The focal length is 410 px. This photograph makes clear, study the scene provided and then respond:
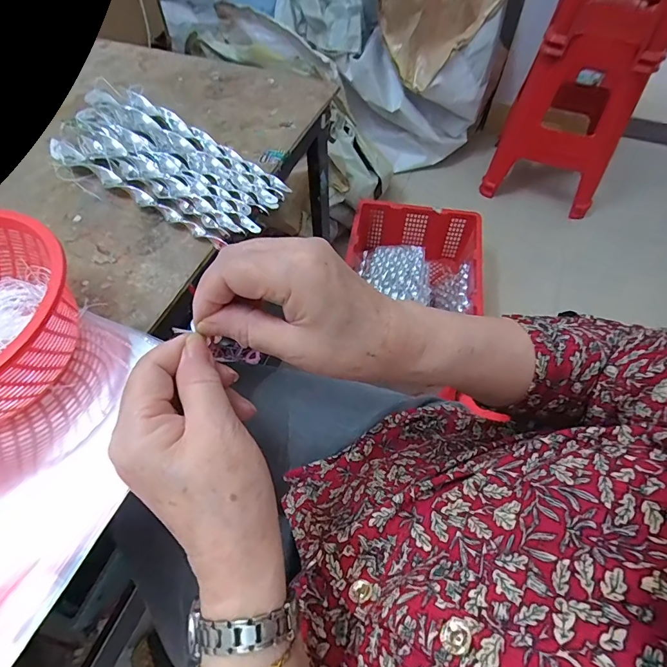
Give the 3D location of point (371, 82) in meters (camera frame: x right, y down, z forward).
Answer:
(0.136, -0.895, 1.448)

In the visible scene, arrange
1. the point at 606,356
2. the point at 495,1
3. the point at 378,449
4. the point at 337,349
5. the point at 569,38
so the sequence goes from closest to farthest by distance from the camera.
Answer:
1. the point at 337,349
2. the point at 606,356
3. the point at 378,449
4. the point at 569,38
5. the point at 495,1

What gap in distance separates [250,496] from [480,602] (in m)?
0.121

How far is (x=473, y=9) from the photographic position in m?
1.444

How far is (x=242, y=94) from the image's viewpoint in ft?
1.876

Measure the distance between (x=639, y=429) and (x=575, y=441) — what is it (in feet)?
0.114

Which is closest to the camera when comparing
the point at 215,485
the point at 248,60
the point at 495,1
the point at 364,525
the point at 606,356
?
the point at 215,485

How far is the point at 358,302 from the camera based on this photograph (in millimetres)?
216

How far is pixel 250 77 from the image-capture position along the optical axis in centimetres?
59.7

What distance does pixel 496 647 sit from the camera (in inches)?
7.04

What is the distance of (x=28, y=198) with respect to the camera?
46.2 cm

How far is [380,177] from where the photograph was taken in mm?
1438

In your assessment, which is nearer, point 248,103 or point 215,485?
point 215,485

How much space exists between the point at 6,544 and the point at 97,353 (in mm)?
151

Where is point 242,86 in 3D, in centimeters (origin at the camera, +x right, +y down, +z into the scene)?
(-13.1, -35.5, 58.5)

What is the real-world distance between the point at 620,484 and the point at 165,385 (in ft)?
0.752

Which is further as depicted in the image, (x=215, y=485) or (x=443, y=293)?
(x=443, y=293)

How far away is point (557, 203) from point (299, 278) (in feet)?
6.681

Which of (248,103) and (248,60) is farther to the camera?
(248,60)

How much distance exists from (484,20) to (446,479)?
1805 mm

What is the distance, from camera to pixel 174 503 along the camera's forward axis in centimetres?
18.0

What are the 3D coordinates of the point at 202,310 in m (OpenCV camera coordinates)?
(-0.071, -0.012, 0.219)

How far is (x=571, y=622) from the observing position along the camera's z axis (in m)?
0.176
